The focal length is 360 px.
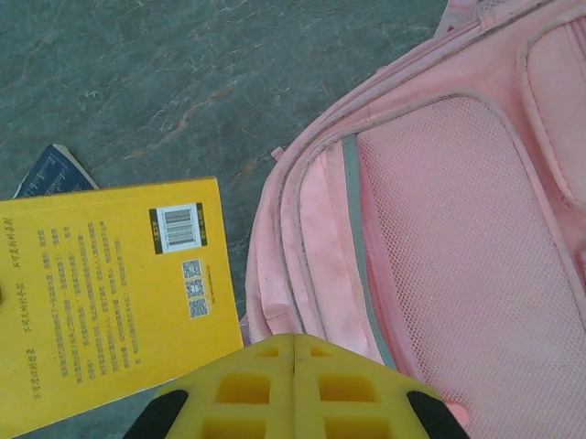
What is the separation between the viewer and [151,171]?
1.459 ft

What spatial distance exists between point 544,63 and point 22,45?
69.8 centimetres

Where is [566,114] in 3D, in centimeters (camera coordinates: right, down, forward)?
(14.4, -5.4, 19.0)

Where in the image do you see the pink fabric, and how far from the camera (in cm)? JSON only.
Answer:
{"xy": [439, 193], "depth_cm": 22.2}

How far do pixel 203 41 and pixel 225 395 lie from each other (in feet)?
1.486

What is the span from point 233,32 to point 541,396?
44.2 cm

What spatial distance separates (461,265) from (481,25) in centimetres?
15.0

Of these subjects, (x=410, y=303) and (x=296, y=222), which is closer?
(x=410, y=303)

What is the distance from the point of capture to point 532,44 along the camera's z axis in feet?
0.651

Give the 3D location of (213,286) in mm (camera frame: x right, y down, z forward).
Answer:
(-65, 55, 282)

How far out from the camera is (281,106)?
390mm

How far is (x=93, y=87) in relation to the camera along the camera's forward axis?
1.622 ft

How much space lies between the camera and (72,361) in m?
0.234

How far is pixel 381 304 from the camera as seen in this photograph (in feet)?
0.757

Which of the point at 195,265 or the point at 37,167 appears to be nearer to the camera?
the point at 195,265

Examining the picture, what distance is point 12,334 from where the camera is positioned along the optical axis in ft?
0.723

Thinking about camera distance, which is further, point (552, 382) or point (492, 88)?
point (492, 88)

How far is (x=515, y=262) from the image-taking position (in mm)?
207
